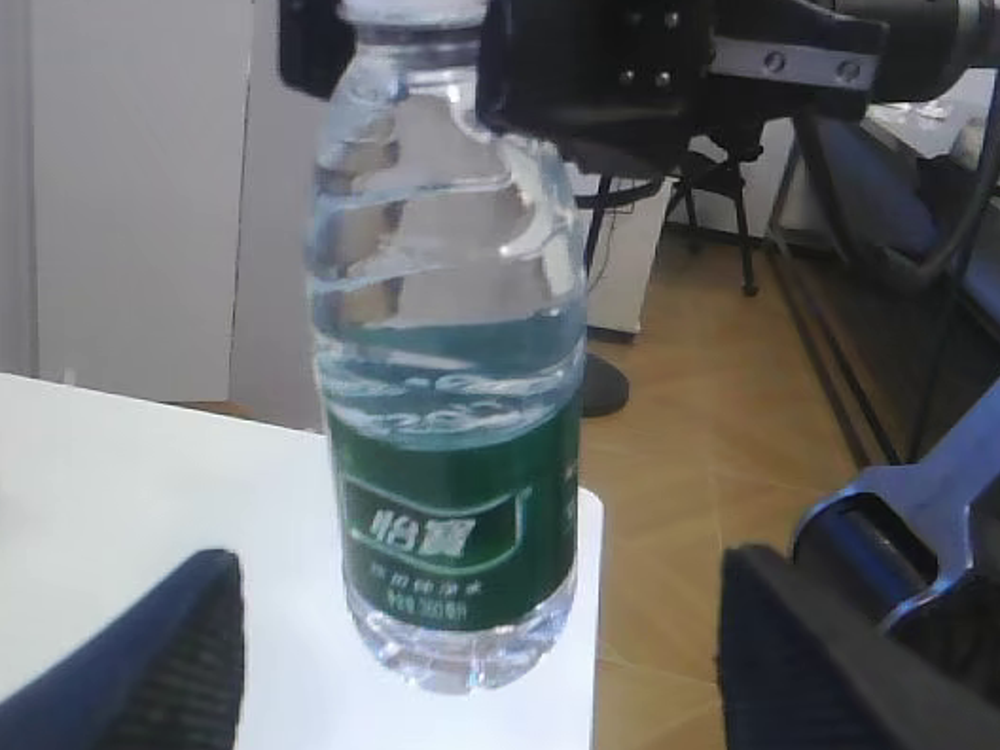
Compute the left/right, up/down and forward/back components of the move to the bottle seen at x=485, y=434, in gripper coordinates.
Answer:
Right by 0.1 centimetres; down by 2.2 centimetres; forward by 10.0 centimetres
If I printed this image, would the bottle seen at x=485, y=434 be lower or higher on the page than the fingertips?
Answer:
Higher
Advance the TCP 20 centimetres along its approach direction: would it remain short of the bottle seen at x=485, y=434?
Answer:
No
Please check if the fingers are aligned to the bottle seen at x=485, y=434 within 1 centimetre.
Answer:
No
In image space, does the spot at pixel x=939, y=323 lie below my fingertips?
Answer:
No
